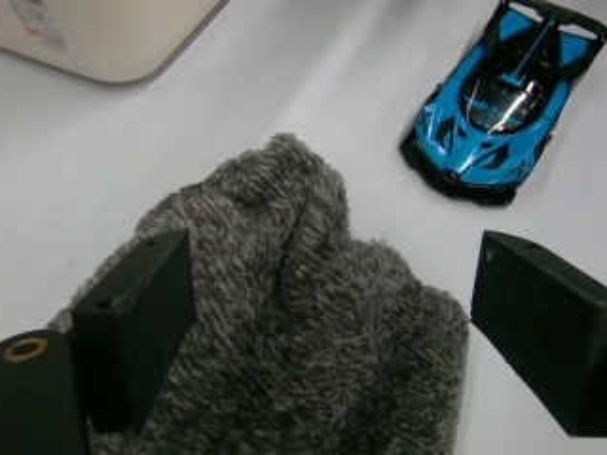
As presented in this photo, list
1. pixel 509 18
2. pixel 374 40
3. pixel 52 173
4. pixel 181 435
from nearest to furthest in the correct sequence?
pixel 181 435 → pixel 52 173 → pixel 509 18 → pixel 374 40

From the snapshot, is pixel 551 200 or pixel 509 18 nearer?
pixel 551 200

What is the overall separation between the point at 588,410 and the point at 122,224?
0.203m

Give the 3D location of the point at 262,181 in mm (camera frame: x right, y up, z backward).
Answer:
(-15, 17, -150)

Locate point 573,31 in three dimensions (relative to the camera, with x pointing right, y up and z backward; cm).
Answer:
(16.5, 12.0, -25.1)

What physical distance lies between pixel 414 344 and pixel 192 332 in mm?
72

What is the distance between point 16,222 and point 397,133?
0.706ft

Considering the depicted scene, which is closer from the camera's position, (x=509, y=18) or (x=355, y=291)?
(x=355, y=291)

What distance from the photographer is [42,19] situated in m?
0.218

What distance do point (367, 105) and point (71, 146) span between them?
178 millimetres

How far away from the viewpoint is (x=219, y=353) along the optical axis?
120 millimetres

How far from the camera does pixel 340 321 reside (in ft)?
0.391

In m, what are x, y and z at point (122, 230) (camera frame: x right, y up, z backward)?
(-0.093, -0.001, -0.210)

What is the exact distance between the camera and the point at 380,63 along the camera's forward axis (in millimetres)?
277

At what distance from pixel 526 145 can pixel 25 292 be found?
10.28 inches

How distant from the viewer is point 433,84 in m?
0.268

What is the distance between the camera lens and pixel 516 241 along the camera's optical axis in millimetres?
92

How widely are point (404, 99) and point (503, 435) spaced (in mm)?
191

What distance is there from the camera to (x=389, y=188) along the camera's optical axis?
22.8 centimetres

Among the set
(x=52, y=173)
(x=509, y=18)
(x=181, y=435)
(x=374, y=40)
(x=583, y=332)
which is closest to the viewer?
(x=583, y=332)

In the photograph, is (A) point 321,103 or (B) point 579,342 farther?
(A) point 321,103

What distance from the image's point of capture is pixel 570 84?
0.775ft

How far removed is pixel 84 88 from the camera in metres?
0.258
